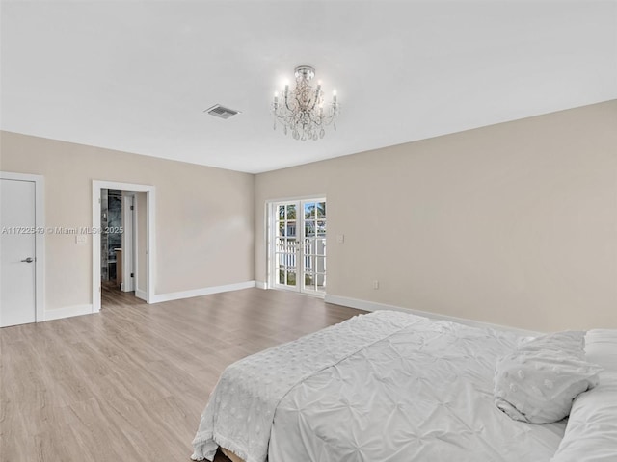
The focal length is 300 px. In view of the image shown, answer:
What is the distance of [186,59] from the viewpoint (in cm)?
236

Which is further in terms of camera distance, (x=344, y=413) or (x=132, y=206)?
(x=132, y=206)

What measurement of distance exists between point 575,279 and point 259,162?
4.99 m

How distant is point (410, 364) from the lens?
1.68 meters

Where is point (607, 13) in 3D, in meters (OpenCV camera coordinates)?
(1.87, -1.36, 1.89)

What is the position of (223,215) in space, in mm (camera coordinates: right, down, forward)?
(-1847, -344, 6535)

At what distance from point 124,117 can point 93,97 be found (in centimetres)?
54

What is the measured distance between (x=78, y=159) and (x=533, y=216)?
20.8ft

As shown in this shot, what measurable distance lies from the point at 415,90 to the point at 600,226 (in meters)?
2.41

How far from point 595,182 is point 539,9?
88.2 inches

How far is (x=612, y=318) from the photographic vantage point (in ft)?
10.2

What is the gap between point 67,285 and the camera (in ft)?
14.9

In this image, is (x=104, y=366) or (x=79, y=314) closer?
(x=104, y=366)

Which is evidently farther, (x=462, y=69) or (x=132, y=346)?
(x=132, y=346)

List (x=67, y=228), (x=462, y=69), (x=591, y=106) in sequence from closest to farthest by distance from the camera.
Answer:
1. (x=462, y=69)
2. (x=591, y=106)
3. (x=67, y=228)

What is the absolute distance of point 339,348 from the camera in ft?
6.22

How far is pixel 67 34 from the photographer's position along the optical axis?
206 centimetres

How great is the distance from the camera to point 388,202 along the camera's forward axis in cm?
483

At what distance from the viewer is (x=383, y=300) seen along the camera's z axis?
4840mm

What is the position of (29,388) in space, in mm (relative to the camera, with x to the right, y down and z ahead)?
(-2346, 1325, 2537)

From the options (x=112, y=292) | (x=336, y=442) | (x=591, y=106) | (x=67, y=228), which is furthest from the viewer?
(x=112, y=292)

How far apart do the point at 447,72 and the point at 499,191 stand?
6.22ft

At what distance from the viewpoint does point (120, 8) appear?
182 centimetres
